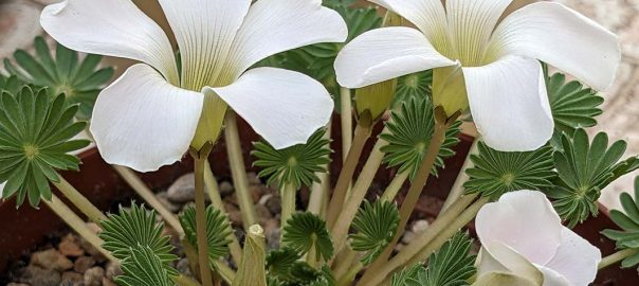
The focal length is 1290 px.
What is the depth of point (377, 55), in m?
0.164
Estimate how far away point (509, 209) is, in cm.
16.7
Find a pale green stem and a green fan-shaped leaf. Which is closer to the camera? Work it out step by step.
Pale green stem: pixel (414, 192), depth ≈ 18.5 cm
Green fan-shaped leaf: pixel (62, 73), depth ≈ 21.8 cm
Compare the depths: 18.5 < 21.8
Answer: pale green stem
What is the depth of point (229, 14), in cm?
17.2
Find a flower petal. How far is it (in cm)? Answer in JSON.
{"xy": [279, 104], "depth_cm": 15.9}
